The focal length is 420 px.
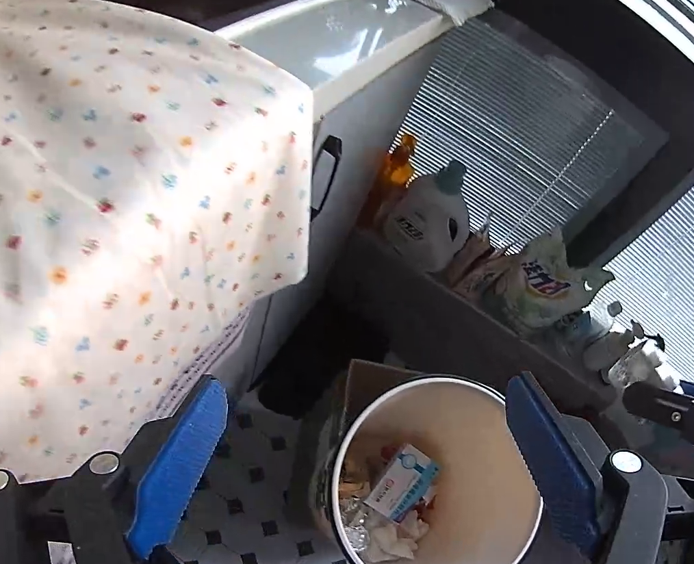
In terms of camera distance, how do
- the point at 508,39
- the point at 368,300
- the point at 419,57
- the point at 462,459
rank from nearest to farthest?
the point at 419,57 < the point at 462,459 < the point at 508,39 < the point at 368,300

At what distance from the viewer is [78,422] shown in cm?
17.0

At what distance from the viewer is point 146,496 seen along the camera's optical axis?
6.8 centimetres

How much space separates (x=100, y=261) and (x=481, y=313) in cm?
84.9

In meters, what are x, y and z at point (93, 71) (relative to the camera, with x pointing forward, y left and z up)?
(0.189, 0.148, 0.119)

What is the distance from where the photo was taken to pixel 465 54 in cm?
65.1

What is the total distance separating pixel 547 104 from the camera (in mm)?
638

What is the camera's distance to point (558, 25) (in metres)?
0.524

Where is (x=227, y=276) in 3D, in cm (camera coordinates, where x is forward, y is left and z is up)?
(27.0, 7.9, 0.4)

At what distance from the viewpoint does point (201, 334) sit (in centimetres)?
28.4

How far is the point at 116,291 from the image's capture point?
0.159 metres

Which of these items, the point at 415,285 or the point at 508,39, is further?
the point at 415,285

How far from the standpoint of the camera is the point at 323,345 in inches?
43.83

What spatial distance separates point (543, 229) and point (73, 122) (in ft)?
2.824

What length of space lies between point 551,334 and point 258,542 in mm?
852

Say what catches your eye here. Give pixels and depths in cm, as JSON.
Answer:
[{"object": "white round trash bin", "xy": [502, 521], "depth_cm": 41.1}, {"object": "dotted white cloth", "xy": [22, 211], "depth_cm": 14.4}, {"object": "small blue-and-white packet", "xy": [406, 483], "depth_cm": 52.3}]

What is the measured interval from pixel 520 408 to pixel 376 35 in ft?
1.065

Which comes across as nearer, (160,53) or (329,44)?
(160,53)
